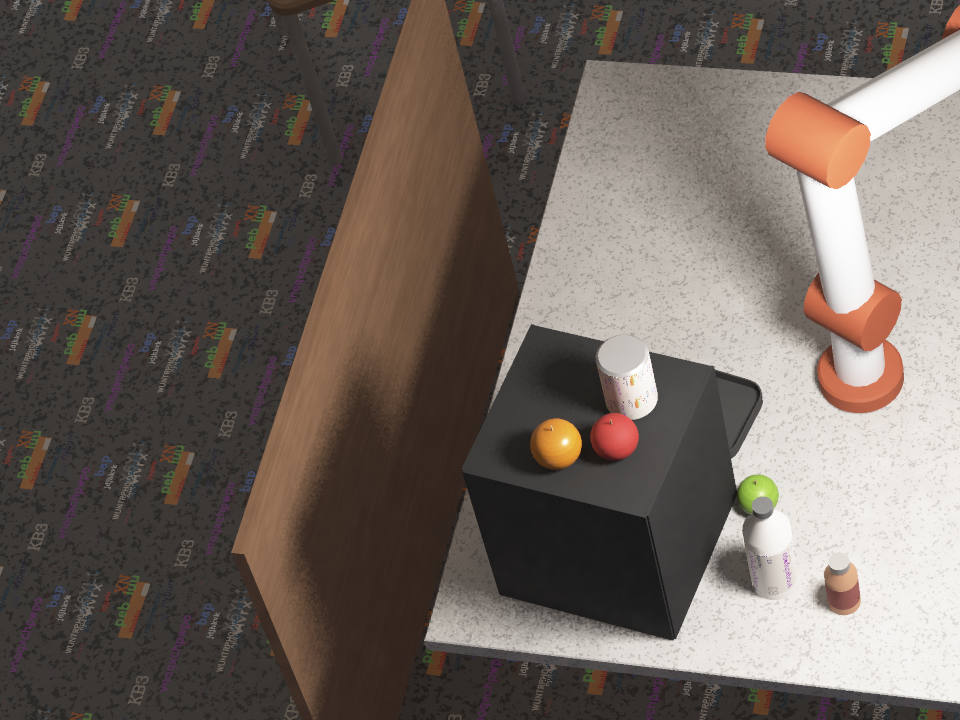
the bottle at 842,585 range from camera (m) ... 4.45
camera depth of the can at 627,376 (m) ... 4.29
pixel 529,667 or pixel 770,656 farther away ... pixel 529,667
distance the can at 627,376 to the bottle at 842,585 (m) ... 0.46
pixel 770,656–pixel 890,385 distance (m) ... 0.48
